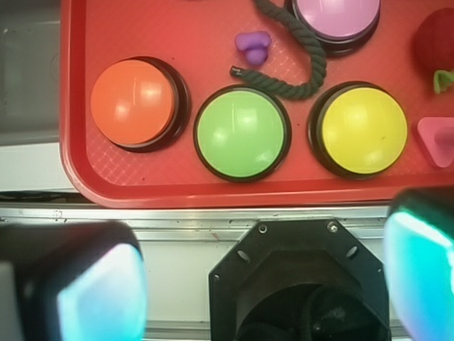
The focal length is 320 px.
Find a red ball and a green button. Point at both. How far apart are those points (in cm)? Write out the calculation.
Red ball: pixel (441, 37), depth ≈ 26.0 cm
Green button: pixel (242, 132), depth ≈ 25.9 cm
Gap across the image ≈ 18.3 cm
Depth gap = 26.0 - 25.9 = 0.1 cm
Distance = √(gap across the image² + depth gap²) = √(18.3² + 0.1²) = 18.3 cm
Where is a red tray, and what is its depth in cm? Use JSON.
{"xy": [90, 15], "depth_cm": 30.1}
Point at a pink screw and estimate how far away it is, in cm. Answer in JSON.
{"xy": [446, 140], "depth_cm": 27.5}
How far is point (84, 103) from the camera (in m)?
0.295
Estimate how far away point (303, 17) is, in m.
0.267
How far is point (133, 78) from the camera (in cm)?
26.5
